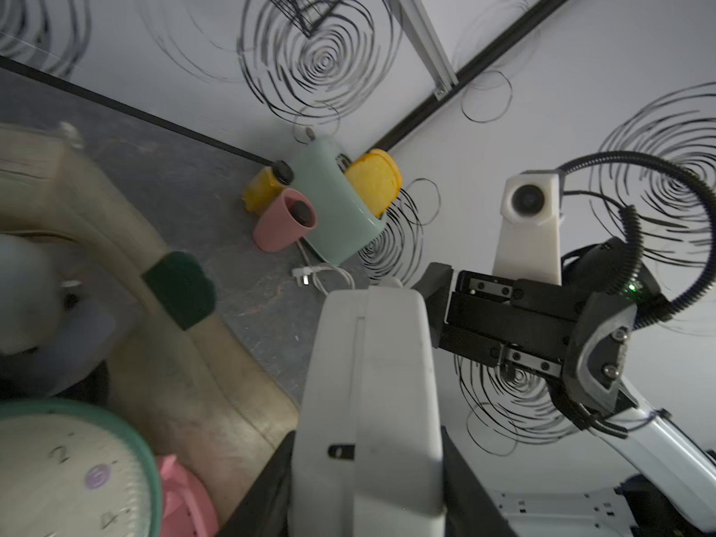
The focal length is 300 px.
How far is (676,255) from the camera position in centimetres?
55.4

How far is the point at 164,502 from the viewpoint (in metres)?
0.181

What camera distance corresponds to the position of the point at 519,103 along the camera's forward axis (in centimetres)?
70.4

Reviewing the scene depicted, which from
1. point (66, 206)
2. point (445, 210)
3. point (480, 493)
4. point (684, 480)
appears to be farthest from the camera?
point (445, 210)

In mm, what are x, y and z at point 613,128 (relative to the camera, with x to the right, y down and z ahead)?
(535, -274, 611)

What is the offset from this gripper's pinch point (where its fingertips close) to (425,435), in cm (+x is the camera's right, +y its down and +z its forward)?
(1.4, -1.1, -1.8)

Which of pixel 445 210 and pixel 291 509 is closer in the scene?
pixel 291 509

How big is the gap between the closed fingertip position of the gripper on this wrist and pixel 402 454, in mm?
23

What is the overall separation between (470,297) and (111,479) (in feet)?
0.842

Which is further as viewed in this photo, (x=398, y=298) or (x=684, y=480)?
(x=684, y=480)

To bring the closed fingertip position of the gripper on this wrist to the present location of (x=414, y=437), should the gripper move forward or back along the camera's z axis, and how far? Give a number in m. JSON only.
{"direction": "back", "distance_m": 0.018}

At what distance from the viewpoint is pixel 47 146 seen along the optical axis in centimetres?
14.8

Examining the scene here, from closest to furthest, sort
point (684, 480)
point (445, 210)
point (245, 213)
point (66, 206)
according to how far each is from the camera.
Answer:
point (66, 206) → point (684, 480) → point (245, 213) → point (445, 210)

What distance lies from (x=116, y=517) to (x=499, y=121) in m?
0.870

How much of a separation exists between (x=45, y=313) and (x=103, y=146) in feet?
1.285

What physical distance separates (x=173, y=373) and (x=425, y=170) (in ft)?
2.508

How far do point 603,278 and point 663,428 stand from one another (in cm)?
17.0

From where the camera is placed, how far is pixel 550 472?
0.667m

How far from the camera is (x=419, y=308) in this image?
10.9cm

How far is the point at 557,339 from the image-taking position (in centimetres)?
21.0

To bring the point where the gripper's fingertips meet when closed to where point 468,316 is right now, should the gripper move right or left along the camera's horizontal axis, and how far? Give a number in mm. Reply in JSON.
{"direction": "right", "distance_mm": 92}

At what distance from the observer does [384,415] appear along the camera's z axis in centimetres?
8.1

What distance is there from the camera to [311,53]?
570 millimetres

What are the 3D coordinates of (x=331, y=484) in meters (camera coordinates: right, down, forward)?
(-0.006, 0.049, 0.073)

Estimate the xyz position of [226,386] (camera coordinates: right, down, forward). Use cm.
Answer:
(-8.2, 6.9, 19.1)

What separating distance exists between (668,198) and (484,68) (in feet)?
1.573

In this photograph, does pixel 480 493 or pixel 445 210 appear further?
pixel 445 210
